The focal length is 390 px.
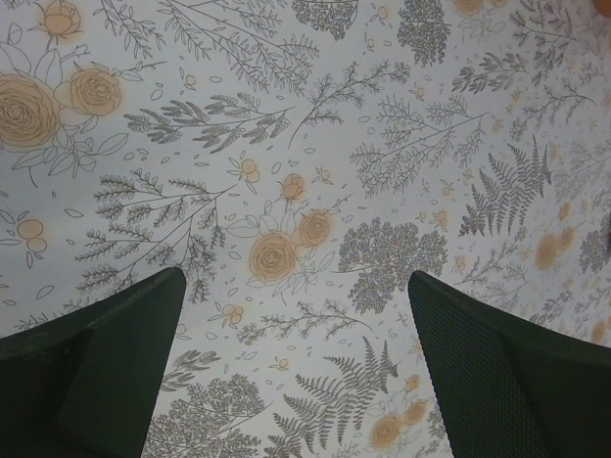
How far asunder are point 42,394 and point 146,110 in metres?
0.20

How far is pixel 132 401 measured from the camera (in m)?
0.10

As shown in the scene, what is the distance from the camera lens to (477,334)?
0.303ft

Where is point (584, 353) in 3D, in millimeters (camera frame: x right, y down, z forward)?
(52, 23, 72)

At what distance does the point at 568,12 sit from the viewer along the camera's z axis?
0.41m

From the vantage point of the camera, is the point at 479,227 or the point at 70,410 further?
the point at 479,227

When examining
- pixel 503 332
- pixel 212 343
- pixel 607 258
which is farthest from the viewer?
pixel 607 258

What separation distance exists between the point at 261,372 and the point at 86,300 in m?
0.14

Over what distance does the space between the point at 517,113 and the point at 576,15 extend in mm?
130

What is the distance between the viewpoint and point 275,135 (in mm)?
278

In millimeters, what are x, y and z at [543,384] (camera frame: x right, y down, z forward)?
(42, 27, 68)

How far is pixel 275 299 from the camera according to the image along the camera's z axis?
0.30 m

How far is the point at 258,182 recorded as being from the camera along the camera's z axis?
27.8 cm

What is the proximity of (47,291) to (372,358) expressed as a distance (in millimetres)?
274

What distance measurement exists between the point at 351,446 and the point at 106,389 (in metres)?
0.35

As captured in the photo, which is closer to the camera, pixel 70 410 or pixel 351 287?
pixel 70 410

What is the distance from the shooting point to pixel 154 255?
0.25 meters

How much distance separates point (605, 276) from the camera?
0.56 meters

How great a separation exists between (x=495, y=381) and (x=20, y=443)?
94mm

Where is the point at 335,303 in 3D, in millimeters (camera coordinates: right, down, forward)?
(26, 65, 332)

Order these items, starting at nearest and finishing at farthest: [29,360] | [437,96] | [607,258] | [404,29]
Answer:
[29,360] → [404,29] → [437,96] → [607,258]

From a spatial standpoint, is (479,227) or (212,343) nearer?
(212,343)

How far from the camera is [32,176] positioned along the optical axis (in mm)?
213
